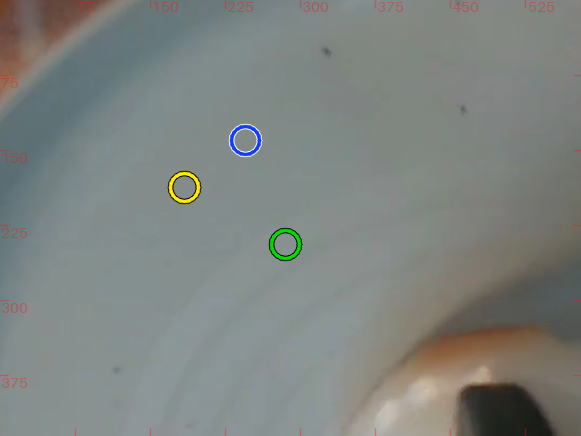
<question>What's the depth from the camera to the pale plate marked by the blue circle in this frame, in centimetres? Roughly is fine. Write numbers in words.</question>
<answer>thirteen centimetres</answer>
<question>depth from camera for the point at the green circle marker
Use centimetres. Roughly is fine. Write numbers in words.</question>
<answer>fourteen centimetres</answer>
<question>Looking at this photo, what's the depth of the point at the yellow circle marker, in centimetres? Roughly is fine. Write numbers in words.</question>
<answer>thirteen centimetres</answer>
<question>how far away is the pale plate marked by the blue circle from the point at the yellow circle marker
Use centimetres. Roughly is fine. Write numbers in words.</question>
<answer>one centimetre</answer>
